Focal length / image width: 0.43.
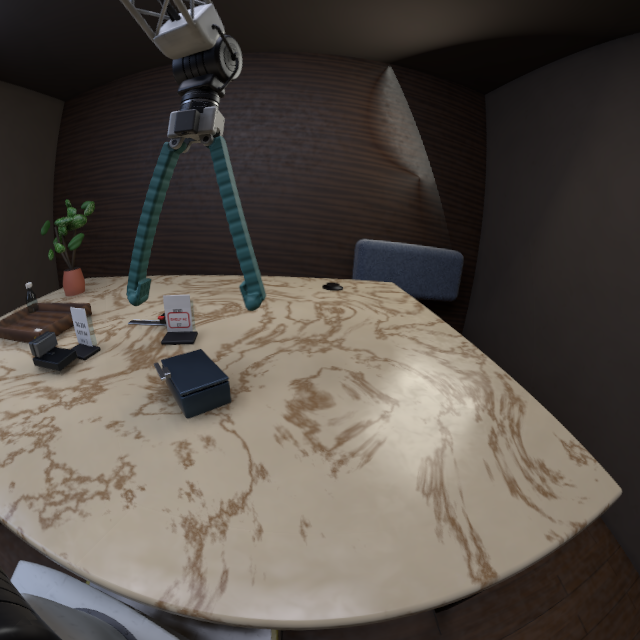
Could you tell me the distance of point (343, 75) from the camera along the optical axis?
1445 mm

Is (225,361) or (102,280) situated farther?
(102,280)

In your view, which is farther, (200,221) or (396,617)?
(200,221)

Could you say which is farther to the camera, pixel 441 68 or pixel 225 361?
pixel 441 68

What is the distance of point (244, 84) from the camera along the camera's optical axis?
4.662 feet

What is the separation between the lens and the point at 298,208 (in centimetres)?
180.9

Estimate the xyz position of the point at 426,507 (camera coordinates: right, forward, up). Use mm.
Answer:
(133, 267, -235)

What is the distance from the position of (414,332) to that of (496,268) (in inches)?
58.86

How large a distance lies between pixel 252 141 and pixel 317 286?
4.047 ft

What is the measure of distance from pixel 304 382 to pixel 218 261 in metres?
1.64

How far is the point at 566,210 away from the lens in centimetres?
103.4

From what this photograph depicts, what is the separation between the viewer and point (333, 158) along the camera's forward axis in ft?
5.56

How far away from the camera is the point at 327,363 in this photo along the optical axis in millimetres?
611

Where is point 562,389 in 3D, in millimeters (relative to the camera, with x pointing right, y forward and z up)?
(1395, 1095, -400)

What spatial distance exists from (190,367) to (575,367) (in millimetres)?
1744

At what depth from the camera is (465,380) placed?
55.8 centimetres

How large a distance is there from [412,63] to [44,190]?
129.68 inches

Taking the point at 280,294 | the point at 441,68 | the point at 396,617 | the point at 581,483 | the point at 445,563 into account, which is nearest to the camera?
the point at 396,617

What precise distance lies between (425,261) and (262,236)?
117.3 centimetres

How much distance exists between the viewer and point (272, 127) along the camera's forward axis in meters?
1.58

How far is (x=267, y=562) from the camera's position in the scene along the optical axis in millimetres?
198

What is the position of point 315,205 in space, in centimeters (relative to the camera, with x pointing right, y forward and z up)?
(-3.2, 181.0, 80.7)

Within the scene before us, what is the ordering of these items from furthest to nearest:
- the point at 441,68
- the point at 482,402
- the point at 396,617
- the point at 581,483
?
the point at 441,68, the point at 482,402, the point at 581,483, the point at 396,617
